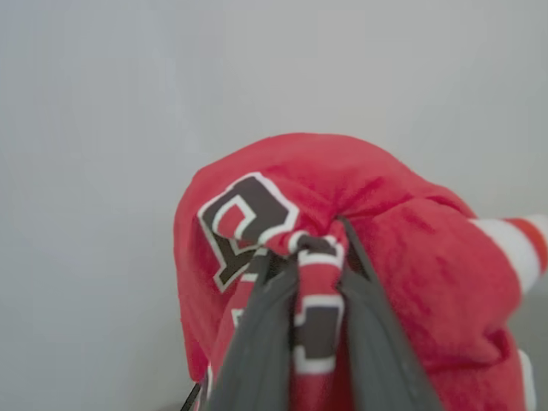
pixel (164,18) z distance from camera ... 566 millimeters.
camera-to-pixel (84,16) distance ... 499 millimeters.
Distance (pixel (390,75), pixel (18,161)) ... 486 millimeters.
